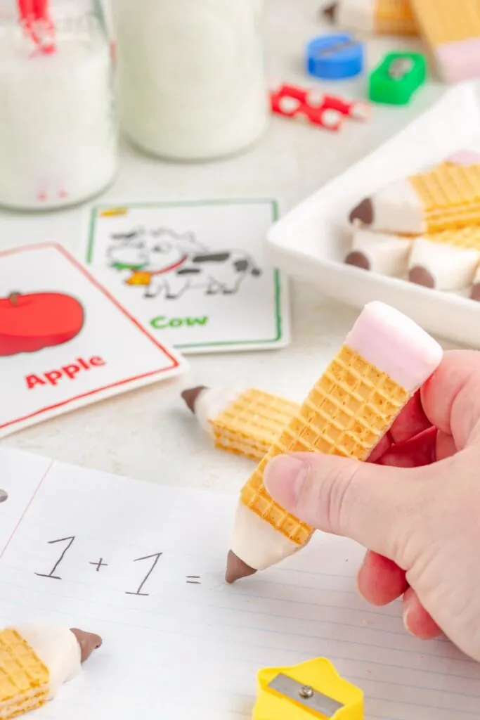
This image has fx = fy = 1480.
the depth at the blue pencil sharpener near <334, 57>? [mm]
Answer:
~681 millimeters
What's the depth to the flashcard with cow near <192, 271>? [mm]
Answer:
~563 millimeters
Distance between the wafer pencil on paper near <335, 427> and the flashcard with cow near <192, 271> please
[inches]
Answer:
~6.3 inches
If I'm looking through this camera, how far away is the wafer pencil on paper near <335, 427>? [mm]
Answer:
~418 millimeters
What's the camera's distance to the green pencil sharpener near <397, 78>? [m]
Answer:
~0.664 meters
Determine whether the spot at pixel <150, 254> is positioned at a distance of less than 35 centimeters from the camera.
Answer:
Nope
